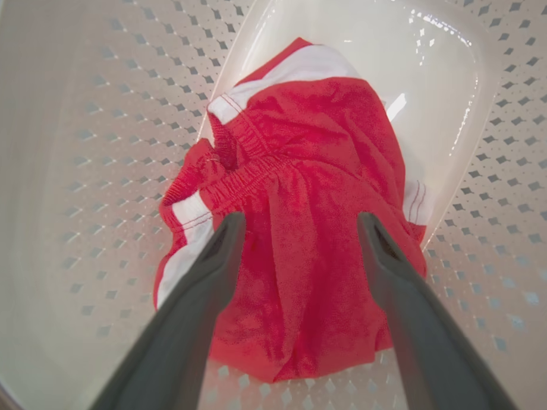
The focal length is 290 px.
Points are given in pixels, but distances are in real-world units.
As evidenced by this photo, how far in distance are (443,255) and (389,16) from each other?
6.83 inches

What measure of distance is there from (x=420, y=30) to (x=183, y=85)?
0.555 ft

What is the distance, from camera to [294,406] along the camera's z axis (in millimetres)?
161

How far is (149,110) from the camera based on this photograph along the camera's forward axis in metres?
0.175

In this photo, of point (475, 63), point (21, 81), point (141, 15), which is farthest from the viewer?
point (475, 63)

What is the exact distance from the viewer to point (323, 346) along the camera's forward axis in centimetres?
16.2

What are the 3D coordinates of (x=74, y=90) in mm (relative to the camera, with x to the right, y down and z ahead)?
(-85, -49, 132)

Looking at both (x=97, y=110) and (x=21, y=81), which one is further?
(x=97, y=110)

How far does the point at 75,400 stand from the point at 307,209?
0.130 metres

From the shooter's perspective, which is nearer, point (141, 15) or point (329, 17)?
point (141, 15)

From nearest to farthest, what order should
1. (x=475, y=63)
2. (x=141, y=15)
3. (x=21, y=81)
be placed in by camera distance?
(x=21, y=81), (x=141, y=15), (x=475, y=63)

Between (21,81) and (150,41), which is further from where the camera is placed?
(150,41)

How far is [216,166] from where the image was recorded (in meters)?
0.195

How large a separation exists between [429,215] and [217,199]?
15.0 centimetres

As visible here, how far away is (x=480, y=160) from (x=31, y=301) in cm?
25.8

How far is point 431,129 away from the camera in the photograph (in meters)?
0.207

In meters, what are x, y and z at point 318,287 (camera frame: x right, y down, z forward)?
(0.026, 0.046, 0.162)

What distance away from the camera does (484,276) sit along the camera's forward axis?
0.457ft

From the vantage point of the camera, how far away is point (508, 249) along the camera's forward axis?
0.432 feet

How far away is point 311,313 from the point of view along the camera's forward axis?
16.3cm

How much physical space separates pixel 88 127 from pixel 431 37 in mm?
223

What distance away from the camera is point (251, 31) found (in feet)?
0.676

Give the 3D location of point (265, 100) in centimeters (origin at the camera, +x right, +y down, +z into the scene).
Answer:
(-0.5, -6.7, 18.6)
